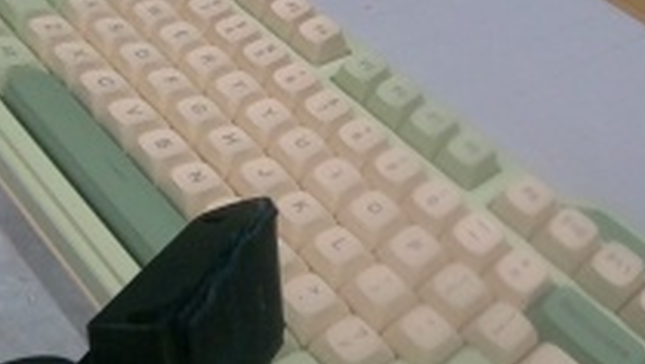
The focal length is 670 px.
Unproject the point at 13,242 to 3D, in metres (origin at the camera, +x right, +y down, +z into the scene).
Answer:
(-0.096, 0.020, 0.234)

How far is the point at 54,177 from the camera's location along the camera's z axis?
0.748 feet

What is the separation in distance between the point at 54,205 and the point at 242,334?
0.499ft

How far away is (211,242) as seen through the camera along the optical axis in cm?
8.8

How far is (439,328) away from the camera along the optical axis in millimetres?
187

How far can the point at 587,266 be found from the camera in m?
0.205

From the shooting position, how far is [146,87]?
0.256 metres

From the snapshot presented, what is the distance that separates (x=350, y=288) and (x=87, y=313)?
80 millimetres

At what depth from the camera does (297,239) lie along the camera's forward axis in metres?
0.211

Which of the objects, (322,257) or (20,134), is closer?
(322,257)

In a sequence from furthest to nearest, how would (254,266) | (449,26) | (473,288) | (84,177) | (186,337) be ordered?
(449,26) > (84,177) > (473,288) > (254,266) > (186,337)

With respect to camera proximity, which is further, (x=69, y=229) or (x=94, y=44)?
(x=94, y=44)

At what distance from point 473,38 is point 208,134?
0.644 ft

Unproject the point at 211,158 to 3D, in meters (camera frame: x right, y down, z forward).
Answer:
(-0.036, -0.007, 0.235)

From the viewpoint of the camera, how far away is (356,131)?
242 millimetres

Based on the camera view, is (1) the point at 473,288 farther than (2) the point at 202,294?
Yes

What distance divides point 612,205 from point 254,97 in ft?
0.528

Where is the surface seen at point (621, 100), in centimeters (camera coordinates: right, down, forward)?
(16.4, -4.6, 34.9)

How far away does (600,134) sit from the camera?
1.063ft

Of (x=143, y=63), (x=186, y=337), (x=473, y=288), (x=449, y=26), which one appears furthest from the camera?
(x=449, y=26)

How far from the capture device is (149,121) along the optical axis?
0.789 feet

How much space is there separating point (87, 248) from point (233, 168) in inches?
1.99

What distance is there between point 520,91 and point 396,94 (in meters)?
0.114
